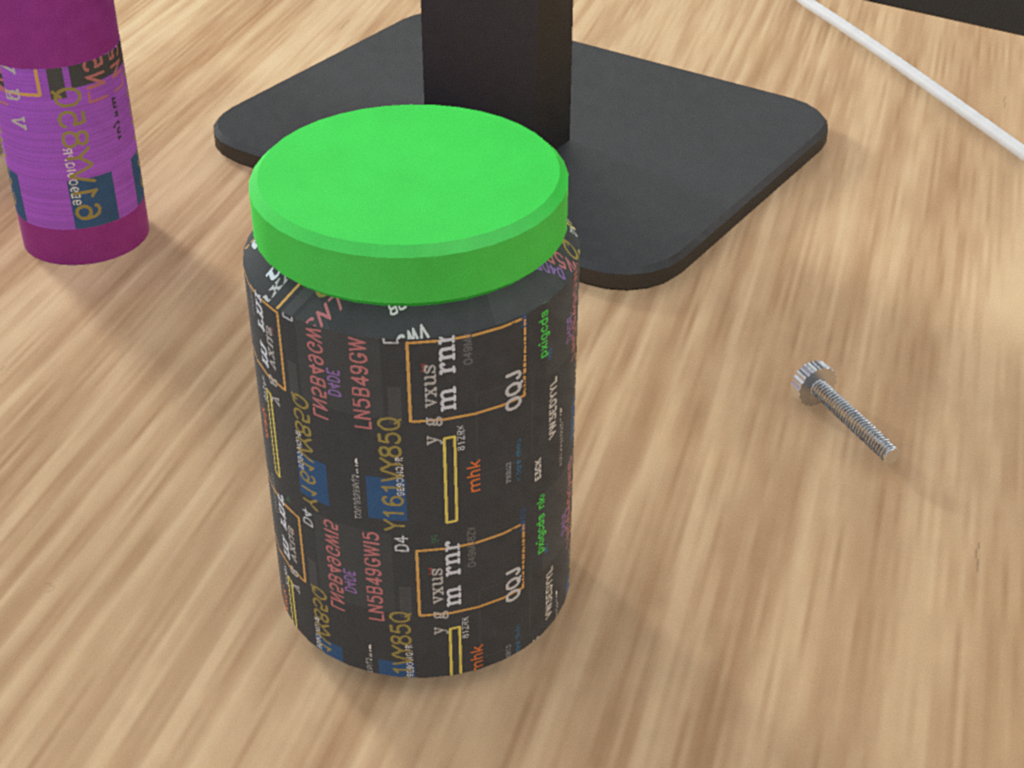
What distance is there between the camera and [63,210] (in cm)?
54.0

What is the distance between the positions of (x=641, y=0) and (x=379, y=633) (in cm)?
48.3

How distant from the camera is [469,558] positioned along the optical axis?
0.358 meters

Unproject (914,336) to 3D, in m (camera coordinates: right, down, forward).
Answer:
(0.138, -0.016, 0.516)

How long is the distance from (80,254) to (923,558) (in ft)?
1.038

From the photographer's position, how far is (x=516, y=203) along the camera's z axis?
32.7 cm

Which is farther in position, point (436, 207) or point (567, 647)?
point (567, 647)

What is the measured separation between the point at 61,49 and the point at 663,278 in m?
0.221

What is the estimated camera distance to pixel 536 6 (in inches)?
22.11

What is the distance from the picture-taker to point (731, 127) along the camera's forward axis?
0.626 metres

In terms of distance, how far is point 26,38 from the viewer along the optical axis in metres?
0.503

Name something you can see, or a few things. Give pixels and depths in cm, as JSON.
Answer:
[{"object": "jar", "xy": [416, 383], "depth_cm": 32.6}]

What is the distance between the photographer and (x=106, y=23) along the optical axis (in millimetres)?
517

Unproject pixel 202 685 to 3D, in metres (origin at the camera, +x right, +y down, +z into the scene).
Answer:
(-0.079, 0.077, 0.384)

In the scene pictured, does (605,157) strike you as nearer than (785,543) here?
No

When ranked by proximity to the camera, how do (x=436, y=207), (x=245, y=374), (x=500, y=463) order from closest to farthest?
(x=436, y=207)
(x=500, y=463)
(x=245, y=374)

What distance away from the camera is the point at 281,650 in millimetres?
394

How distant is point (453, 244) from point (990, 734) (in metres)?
0.183
